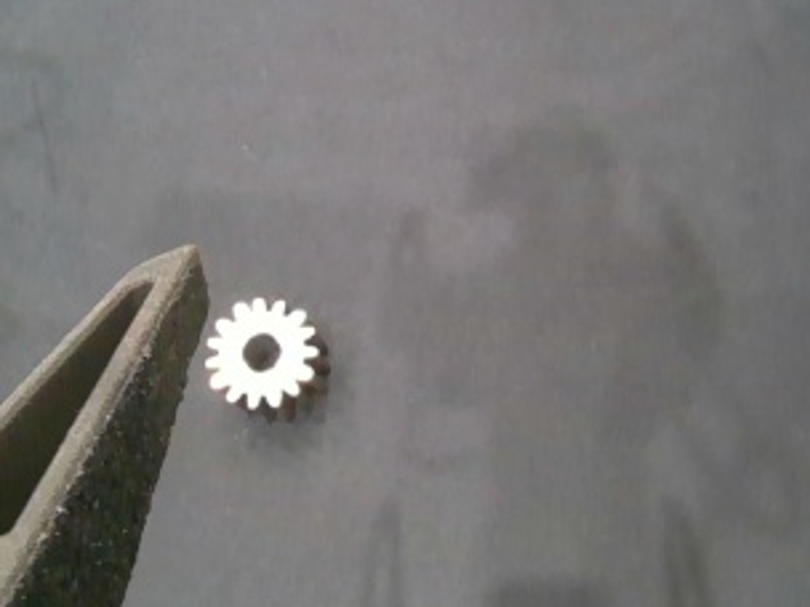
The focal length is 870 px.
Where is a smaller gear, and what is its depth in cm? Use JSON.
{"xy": [267, 363], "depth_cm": 33.5}
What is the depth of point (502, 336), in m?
0.347
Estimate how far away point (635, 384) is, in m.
0.339
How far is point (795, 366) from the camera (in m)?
0.338
